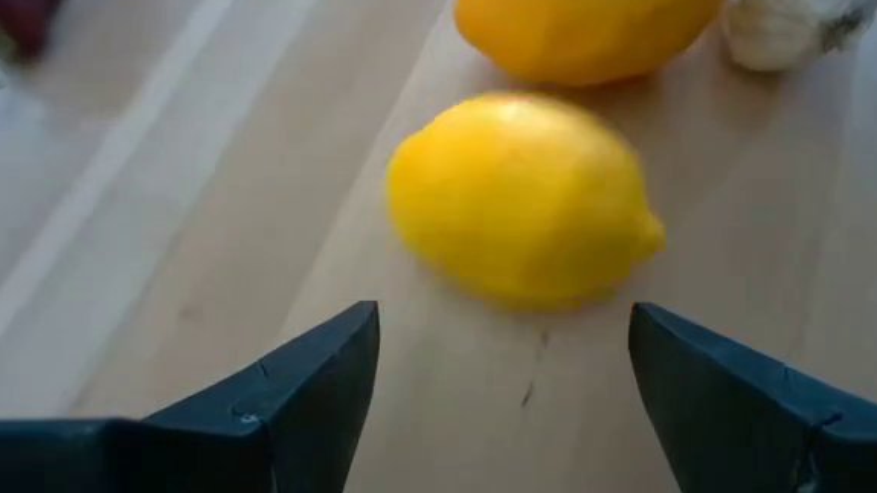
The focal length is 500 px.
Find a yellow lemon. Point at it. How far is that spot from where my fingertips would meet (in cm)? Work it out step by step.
Where the fingertips would meet: at (509, 325), depth ≈ 11.0 cm
Yellow lemon: at (520, 196), depth ≈ 11.3 cm
Forward = object depth - fingertip depth = 11.3 - 11.0 = 0.3 cm
Right of the fingertips ≈ 0.3 cm
Down from the fingertips ≈ -2.9 cm
Straight-line distance = sqrt(forward^2 + right^2 + down^2) = sqrt(0.3^2 + 0.3^2 + (-2.9)^2) = 2.9 cm
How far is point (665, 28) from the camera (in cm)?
13.1
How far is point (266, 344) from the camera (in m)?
0.146
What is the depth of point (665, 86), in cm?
16.3
